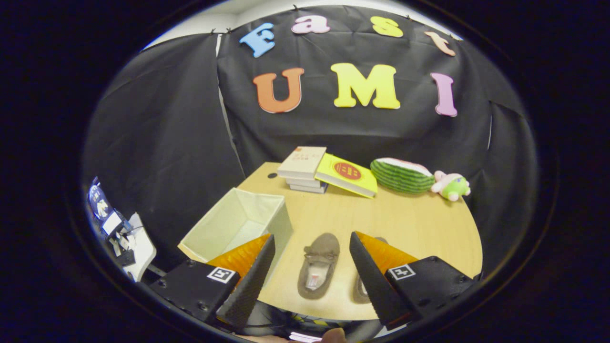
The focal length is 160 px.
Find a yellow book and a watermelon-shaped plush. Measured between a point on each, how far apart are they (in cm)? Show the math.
Yellow book: at (347, 174), depth ≈ 64.1 cm
Watermelon-shaped plush: at (401, 175), depth ≈ 54.5 cm
Difference in the image plane ≈ 20.4 cm
Depth difference = 64.1 − 54.5 = 9.6 cm
Total distance = √(difference in the image plane² + depth difference²) = √(20.4² + 9.6²) = 22.5 cm
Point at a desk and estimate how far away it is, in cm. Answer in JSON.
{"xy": [419, 224], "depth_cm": 42.4}
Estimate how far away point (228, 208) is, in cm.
43.4
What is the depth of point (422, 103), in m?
0.575
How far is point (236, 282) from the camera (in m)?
0.062
